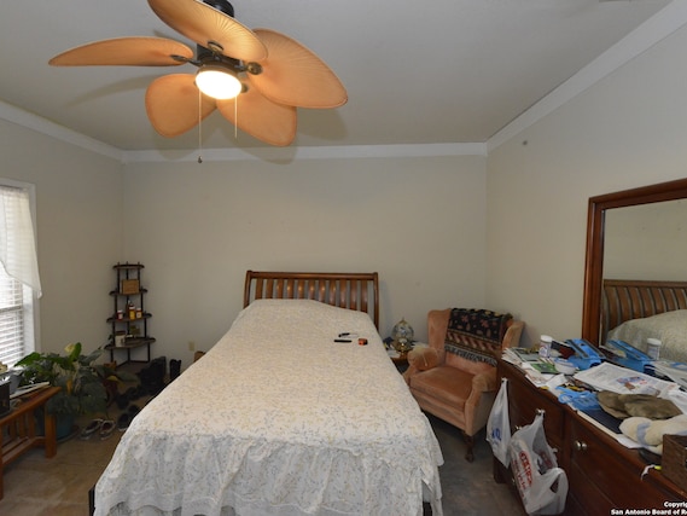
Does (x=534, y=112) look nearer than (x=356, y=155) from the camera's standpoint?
Yes

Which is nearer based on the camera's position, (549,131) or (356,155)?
(549,131)

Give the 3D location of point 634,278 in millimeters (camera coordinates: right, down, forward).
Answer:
(1515, 108, 1615)

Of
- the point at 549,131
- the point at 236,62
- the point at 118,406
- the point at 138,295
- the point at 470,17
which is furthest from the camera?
the point at 138,295

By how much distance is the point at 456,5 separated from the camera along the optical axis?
4.45ft

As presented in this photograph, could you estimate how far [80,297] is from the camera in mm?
2821

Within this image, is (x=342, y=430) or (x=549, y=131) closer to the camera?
(x=342, y=430)

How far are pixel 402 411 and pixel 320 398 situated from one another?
0.42m

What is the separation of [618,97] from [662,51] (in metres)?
0.24

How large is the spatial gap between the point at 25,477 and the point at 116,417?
2.35 ft

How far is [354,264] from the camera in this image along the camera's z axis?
3.28 m

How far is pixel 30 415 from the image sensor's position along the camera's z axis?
6.77 ft

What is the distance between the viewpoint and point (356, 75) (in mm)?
1901

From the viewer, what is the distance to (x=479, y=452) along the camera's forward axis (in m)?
2.33

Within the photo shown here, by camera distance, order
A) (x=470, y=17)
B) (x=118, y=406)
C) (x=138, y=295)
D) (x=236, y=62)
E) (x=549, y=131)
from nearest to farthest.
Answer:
(x=236, y=62), (x=470, y=17), (x=549, y=131), (x=118, y=406), (x=138, y=295)

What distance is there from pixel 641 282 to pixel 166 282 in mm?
4009

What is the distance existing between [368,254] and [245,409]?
2149 millimetres

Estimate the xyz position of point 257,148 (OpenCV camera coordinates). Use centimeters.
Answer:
(-96, -121, 317)

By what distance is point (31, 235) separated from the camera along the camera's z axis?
2.29m

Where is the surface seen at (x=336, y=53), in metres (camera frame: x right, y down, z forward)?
(-0.05, -1.17, 1.68)

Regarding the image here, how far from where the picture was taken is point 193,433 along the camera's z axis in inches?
50.0

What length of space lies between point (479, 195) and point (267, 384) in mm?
2808

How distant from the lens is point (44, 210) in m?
2.45
